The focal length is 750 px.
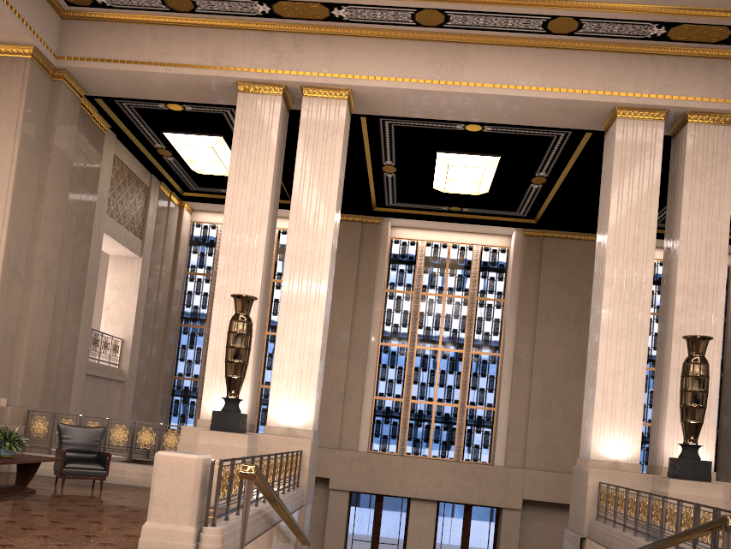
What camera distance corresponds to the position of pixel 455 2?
11200 mm

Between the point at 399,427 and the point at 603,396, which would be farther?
the point at 399,427

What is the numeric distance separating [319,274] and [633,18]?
566 cm

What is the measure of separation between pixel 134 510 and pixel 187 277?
453 inches

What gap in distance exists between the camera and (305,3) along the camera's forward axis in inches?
456

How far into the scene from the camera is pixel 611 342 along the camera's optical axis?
11.1 meters

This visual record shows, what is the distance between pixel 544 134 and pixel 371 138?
308 centimetres

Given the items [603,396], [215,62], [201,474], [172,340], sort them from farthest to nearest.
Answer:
[172,340]
[215,62]
[603,396]
[201,474]

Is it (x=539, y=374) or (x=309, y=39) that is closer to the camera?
(x=309, y=39)

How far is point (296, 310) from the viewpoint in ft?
37.4

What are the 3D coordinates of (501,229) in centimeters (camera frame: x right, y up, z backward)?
(326, 106, -1856)

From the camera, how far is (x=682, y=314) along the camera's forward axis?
11104 millimetres

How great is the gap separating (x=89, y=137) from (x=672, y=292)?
1014 centimetres

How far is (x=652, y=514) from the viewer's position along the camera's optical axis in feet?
26.5

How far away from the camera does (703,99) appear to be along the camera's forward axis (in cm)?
1158

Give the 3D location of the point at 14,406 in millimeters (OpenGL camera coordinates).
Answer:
(-5383, -2009, -11303)

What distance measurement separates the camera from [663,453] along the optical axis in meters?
10.7

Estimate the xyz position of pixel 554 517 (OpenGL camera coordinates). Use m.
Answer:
(4.43, -5.67, -17.18)

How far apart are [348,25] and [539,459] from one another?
1046cm

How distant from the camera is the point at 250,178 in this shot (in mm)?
11882

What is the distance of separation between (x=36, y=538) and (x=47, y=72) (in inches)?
338

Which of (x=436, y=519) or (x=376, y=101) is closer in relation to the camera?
(x=376, y=101)

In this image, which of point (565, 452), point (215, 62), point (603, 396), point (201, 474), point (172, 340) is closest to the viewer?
point (201, 474)
